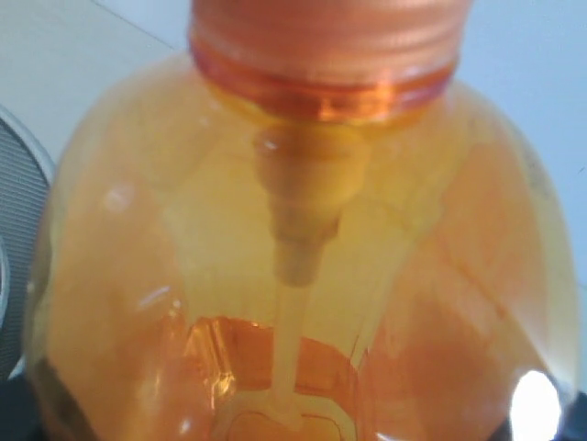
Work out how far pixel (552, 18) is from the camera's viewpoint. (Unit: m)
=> Looks like 0.323 m.
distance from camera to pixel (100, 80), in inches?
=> It's 14.7 in away.
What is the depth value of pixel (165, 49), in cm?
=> It's roughly 43.7 cm from the lens.
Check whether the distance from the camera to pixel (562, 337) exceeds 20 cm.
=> Yes.
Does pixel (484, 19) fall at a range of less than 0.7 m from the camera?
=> Yes.
